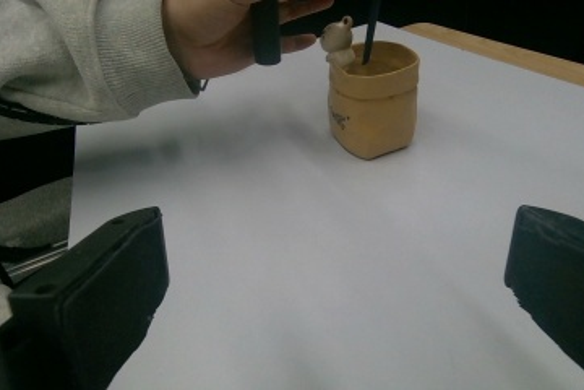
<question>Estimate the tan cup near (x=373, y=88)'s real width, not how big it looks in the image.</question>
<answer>7 centimetres</answer>
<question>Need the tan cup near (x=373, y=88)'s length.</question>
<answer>10 centimetres</answer>
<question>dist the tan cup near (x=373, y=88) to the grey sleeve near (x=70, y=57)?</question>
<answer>24 centimetres</answer>
